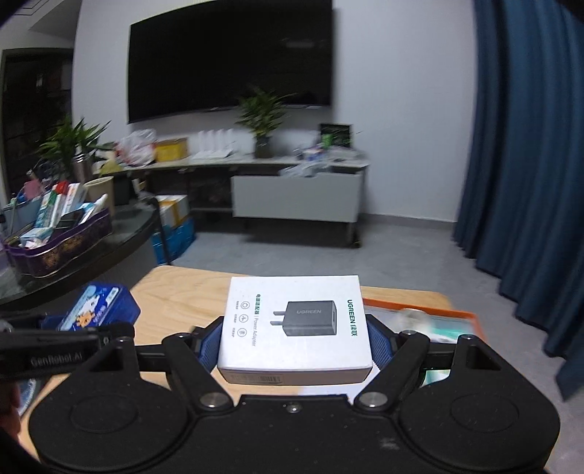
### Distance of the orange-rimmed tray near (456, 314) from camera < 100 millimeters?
Nope.

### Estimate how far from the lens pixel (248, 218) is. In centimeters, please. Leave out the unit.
165.9

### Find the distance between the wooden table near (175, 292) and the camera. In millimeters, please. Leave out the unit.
460

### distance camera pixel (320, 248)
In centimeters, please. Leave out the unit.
146.9

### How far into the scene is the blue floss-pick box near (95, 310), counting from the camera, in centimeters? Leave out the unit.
16.5

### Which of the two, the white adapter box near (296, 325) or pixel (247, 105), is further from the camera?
pixel (247, 105)

